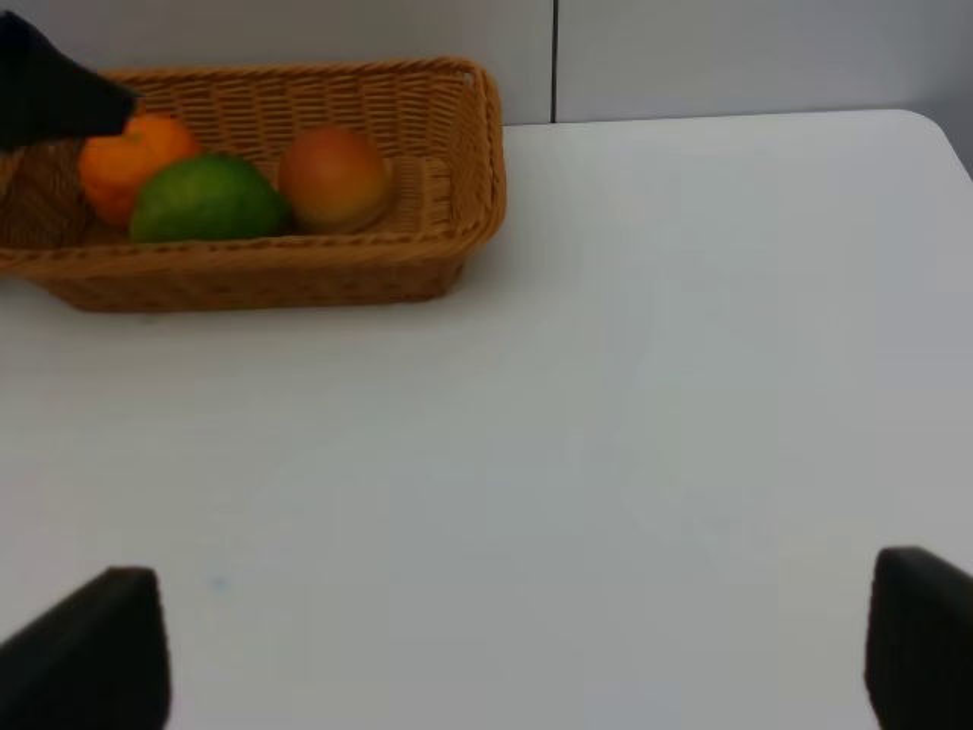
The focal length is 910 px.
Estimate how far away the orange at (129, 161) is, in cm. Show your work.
Real size ≈ 6.8 cm
Edge pixels: (89, 202), (171, 119)
Size in pixels = √((171 - 89)² + (202 - 119)²) = 117 px
Depth = focal length × real size / size in pixels = 910 × 6.8 / 117 = 52.9 cm
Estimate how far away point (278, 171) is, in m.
0.542
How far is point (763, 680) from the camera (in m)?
0.369
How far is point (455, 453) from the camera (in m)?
0.451
